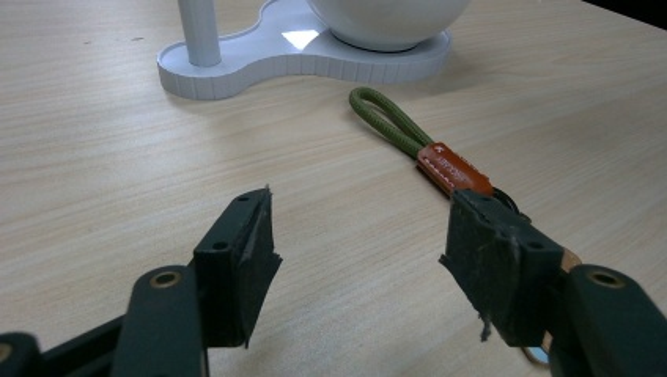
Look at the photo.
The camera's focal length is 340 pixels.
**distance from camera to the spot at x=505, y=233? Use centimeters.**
7.5

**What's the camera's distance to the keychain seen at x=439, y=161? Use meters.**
0.177

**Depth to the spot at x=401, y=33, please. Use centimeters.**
23.4

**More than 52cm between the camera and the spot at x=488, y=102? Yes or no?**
No.

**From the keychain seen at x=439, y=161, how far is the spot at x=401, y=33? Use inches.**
4.3

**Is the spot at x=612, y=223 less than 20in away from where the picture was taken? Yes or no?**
Yes.

